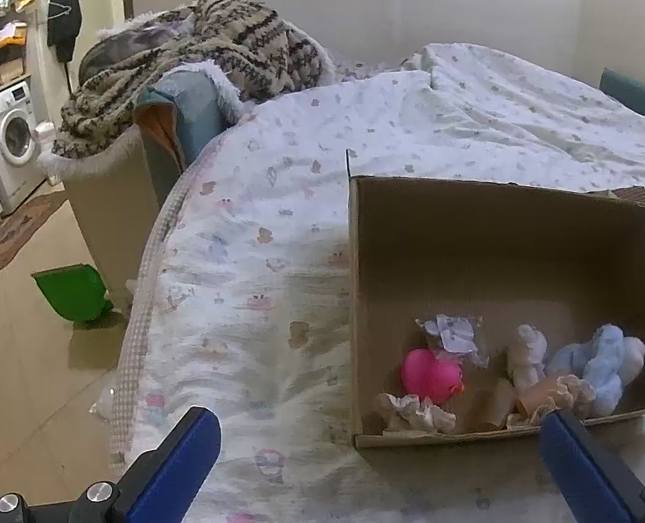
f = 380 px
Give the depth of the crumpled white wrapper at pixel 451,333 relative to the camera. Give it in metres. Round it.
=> 0.28 metres
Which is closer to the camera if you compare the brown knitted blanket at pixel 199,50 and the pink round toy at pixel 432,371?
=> the pink round toy
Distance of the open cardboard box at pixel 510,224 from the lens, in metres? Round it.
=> 0.30 metres
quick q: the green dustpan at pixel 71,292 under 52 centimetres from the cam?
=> no
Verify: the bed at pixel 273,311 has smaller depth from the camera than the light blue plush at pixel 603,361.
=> no
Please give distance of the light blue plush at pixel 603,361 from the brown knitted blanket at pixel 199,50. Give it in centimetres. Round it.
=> 75 centimetres
